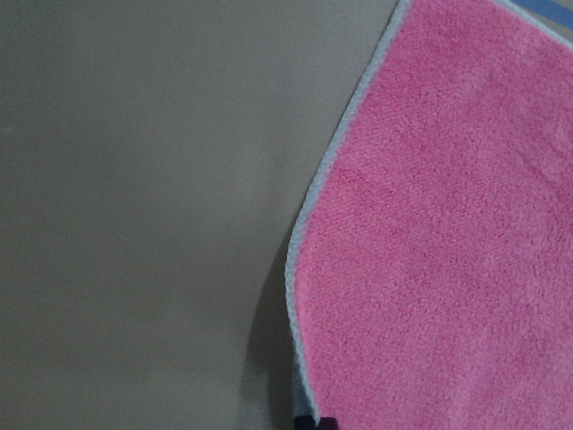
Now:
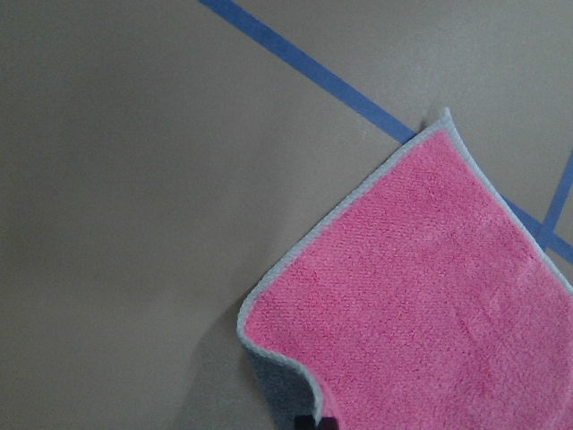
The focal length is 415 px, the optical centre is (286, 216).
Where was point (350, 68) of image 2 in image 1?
out of view
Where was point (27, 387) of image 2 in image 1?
[97, 297]
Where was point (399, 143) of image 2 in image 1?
out of view
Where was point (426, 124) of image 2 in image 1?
out of view
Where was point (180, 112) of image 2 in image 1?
out of view
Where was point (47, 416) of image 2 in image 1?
[127, 323]
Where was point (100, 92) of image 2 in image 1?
out of view
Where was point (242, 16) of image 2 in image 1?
out of view
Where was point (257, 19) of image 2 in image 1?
out of view
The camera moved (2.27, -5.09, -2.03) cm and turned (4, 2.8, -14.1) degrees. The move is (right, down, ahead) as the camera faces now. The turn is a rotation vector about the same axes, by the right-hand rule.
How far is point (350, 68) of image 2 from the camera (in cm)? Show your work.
In image 1: out of view, so can't triangulate
Depth ≈ 22.2 cm
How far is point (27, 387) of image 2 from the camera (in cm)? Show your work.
In image 1: (97, 297)
Lens distortion: small
Corrected for the turn = (97, 297) rotated by (-4, -2.8, 14.1) degrees = (51, 276)
Shift in y = 276 - 387 = -111 px
Pixels from centre = 276 - 216 = 60 px
Depth = (focal length * move down - pixels from centre * move ahead) / shift = (415 * (-5.09) - 60 * (-2.03)) / (-111) = (-2112.35 - (-121.8)) / (-111) = -1990.55 / (-111) = 17.9 cm
